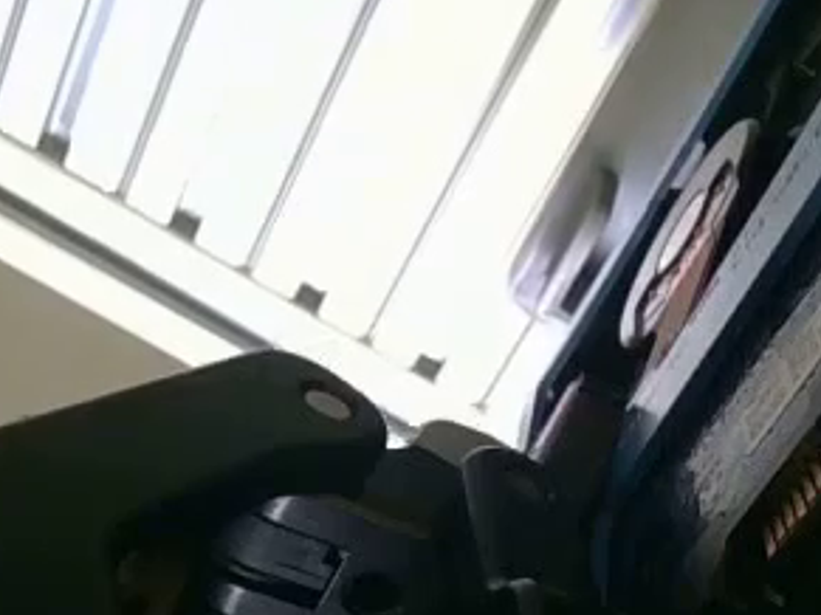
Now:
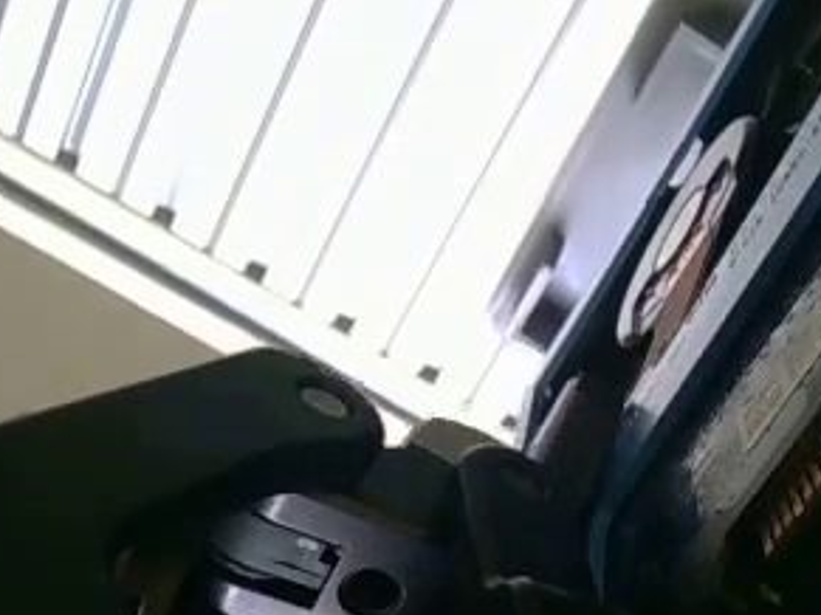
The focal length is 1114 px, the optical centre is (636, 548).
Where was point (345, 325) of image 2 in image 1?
[312, 301]
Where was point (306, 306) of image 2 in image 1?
[257, 277]
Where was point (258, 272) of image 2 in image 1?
[190, 230]
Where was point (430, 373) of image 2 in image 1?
[428, 367]
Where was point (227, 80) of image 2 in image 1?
out of view
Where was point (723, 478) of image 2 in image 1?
moved
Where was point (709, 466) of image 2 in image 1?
moved
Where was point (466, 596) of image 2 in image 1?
on the gripper
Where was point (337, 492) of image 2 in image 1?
on the gripper
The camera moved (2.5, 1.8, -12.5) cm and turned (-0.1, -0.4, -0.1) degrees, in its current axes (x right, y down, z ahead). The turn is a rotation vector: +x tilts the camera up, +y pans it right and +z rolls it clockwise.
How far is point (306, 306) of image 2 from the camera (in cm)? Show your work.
Same point in image 1: (257, 277)
Lens distortion: small
Corrected for the turn = (257, 277) rotated by (0.1, 0.4, 0.1) degrees = (266, 275)
Parallax in x = 266 - 306 = -40 px
Pixels from centre = 266 - 636 = -370 px
Depth = (focal length * move right - pixels from centre * move ahead) / parallax = (1114 * 2.5 - (-370) * (-12.5)) / (-40) = (2785 - 4625) / (-40) = -1840 / (-40) = 46.0 cm
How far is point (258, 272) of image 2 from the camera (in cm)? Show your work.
Same point in image 1: (190, 230)
Lens distortion: small
Corrected for the turn = (190, 230) rotated by (0.1, 0.4, 0.1) degrees = (199, 228)
Parallax in x = 199 - 258 = -59 px
Pixels from centre = 199 - 636 = -437 px
Depth = (focal length * move right - pixels from centre * move ahead) / parallax = (1114 * 2.5 - (-437) * (-12.5)) / (-59) = (2785 - 5462.5) / (-59) = -2677.5 / (-59) = 45.4 cm
